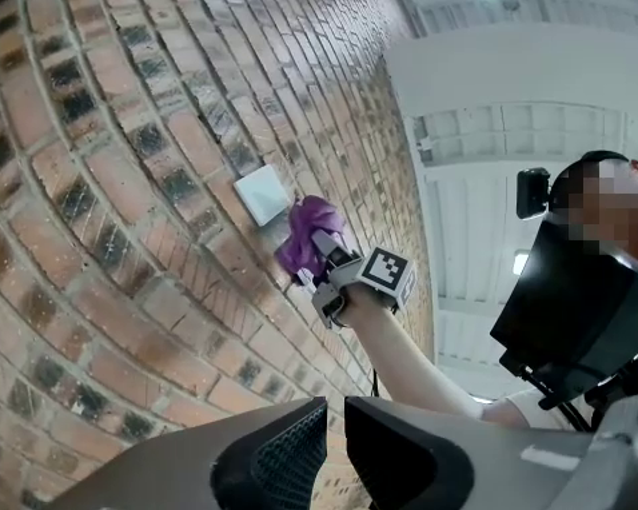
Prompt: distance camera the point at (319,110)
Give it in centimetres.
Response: 49.5cm

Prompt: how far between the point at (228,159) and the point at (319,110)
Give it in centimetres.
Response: 32.0cm

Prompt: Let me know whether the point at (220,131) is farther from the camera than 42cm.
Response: No

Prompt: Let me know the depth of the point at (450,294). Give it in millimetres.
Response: 1935mm

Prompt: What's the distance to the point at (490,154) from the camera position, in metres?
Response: 1.104m

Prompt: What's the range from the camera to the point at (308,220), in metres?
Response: 0.377m

